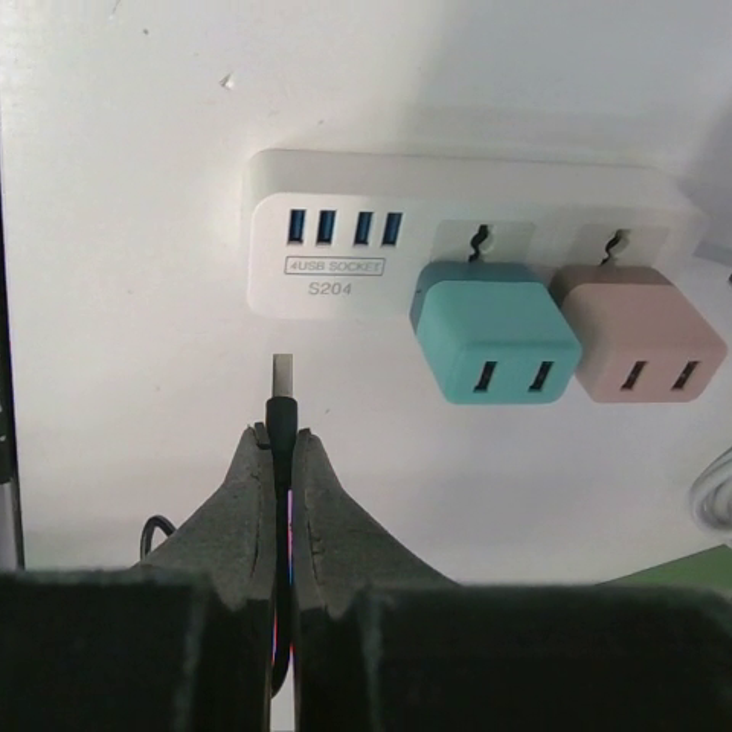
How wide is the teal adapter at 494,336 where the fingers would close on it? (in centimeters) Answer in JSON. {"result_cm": 4.8}
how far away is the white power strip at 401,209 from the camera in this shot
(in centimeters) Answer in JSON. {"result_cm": 20.9}
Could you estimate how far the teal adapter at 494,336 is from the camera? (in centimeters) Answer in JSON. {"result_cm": 19.4}
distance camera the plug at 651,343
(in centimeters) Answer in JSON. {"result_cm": 20.0}
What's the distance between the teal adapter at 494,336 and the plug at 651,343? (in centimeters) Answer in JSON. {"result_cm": 5.1}
